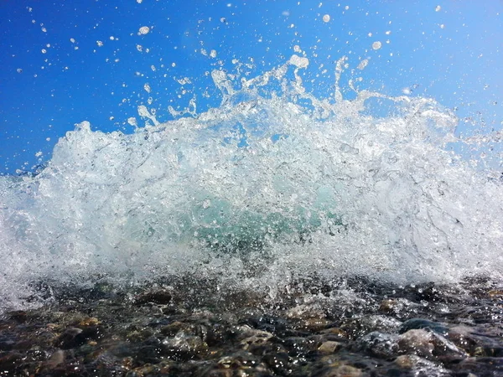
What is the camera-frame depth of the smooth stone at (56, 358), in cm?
45.0
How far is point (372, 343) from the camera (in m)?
0.453
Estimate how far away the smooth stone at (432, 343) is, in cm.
44.2
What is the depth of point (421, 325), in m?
0.498
